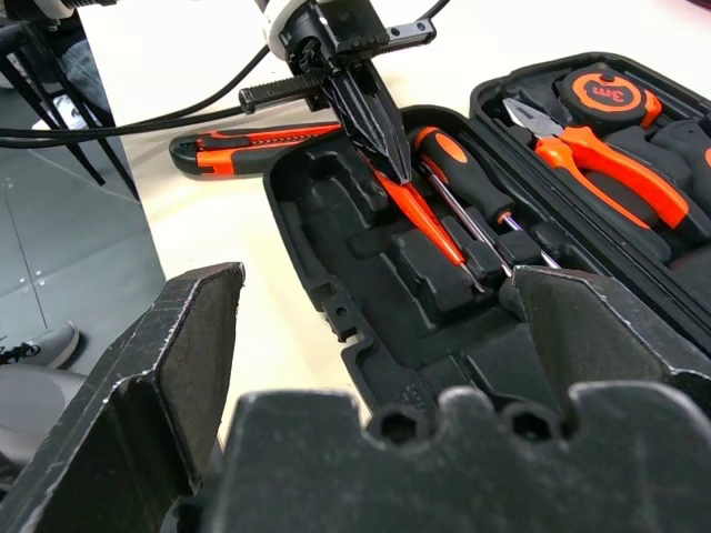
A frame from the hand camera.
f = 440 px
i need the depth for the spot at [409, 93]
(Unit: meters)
0.344 meters
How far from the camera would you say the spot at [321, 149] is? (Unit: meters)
0.279 meters
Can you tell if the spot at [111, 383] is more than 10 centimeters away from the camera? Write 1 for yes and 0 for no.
0
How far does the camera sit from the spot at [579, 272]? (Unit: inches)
3.3 inches
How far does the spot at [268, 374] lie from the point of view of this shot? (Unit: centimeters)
21.3 centimeters
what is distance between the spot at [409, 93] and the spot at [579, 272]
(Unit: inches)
11.6 inches
